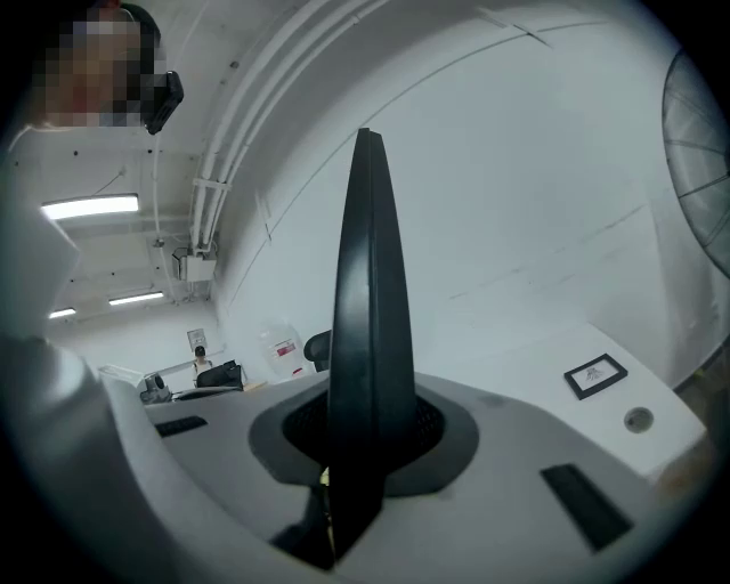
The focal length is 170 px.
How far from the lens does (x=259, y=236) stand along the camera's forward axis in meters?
1.535

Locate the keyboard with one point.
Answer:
(367,319)

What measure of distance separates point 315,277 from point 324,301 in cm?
17.4

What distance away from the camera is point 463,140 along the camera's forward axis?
20.10 inches

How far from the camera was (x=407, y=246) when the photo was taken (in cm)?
74.5

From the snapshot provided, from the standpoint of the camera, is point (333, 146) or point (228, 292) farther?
point (228, 292)

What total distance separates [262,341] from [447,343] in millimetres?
1328

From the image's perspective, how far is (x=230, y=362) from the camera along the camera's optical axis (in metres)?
3.076

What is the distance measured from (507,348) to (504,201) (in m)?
0.571

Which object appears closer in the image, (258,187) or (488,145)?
(488,145)

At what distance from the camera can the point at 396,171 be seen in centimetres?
69.8

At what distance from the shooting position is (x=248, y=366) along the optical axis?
2945 millimetres

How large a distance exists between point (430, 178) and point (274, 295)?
156.9 centimetres

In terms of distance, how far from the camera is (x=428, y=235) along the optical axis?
0.684 meters

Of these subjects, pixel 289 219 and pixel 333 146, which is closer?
pixel 333 146

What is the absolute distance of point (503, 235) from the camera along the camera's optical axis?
52.0 centimetres

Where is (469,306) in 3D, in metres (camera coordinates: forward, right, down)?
(0.635, 0.420, 0.077)

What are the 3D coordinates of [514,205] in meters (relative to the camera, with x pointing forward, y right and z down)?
(0.473, 0.541, -0.296)
